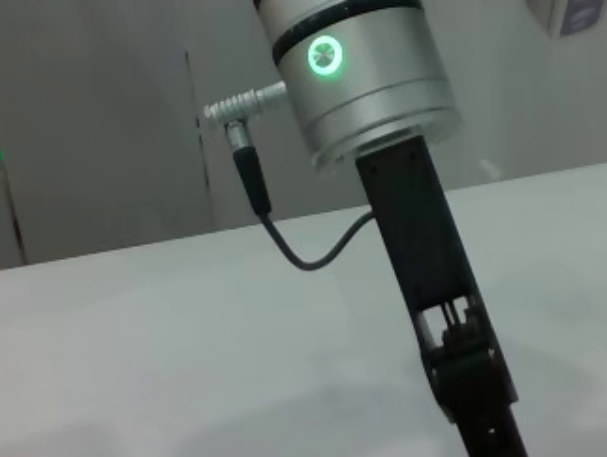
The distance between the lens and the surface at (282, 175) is 204.9 cm.
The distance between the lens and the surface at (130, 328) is 68.8 cm.
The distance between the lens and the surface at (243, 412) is 59.1 cm.
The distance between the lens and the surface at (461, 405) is 35.0 cm.
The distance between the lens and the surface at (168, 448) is 56.8 cm.
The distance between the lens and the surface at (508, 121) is 138.1 cm.
